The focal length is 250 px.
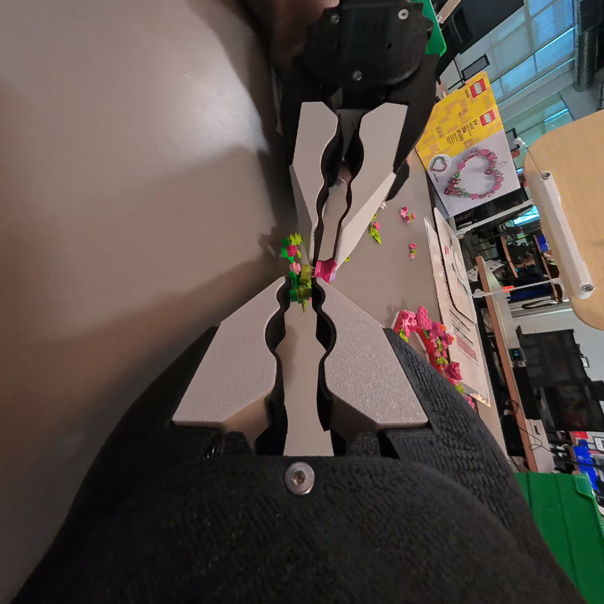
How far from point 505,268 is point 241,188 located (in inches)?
200.50

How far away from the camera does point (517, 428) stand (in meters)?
1.28

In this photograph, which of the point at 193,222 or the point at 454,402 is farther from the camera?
the point at 193,222

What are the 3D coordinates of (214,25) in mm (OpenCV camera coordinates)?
(-62, -194, 178)

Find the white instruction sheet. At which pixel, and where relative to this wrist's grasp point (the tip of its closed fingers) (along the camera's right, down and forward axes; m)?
[457,294], offset (0.294, -0.001, 0.324)

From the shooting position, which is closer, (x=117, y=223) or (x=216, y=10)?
(x=117, y=223)

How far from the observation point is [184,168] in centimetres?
13.4

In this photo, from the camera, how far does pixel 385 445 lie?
0.06 m

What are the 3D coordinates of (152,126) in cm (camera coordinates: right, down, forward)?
(-7.5, -8.8, 12.7)

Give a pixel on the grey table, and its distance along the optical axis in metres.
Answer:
(131,163), 0.115 metres

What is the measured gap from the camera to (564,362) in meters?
2.09

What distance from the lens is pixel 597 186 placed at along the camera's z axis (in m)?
0.40

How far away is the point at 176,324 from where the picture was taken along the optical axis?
112 mm

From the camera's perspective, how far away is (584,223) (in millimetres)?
403

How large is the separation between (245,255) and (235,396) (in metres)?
0.10

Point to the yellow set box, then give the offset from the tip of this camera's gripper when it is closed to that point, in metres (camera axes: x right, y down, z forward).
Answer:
[464,147], offset (0.328, -0.299, 0.359)

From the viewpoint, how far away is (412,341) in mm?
288

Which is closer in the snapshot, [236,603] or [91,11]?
[236,603]

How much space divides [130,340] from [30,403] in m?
0.03

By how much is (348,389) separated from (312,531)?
0.03 meters
